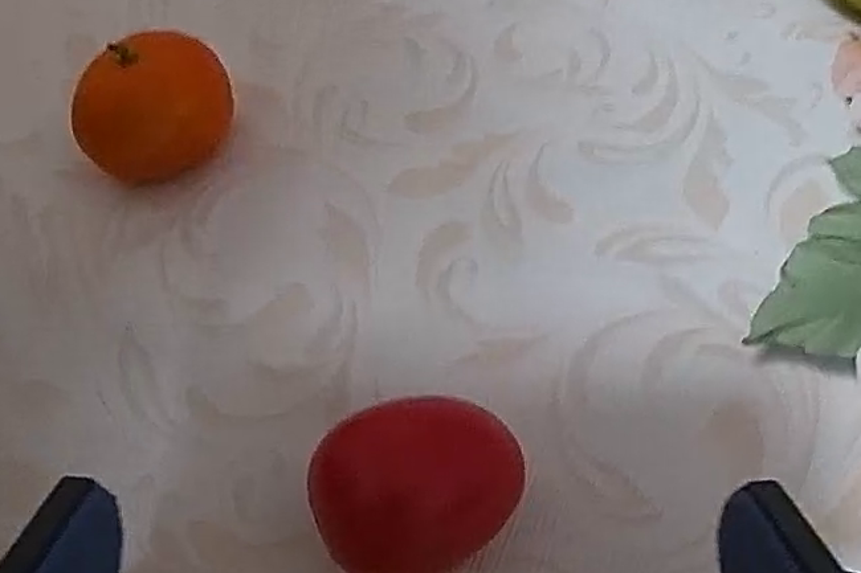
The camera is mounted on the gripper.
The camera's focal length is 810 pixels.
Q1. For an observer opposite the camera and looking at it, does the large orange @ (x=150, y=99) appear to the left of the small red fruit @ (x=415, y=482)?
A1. no

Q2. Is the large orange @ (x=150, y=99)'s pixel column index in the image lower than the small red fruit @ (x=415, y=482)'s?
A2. yes

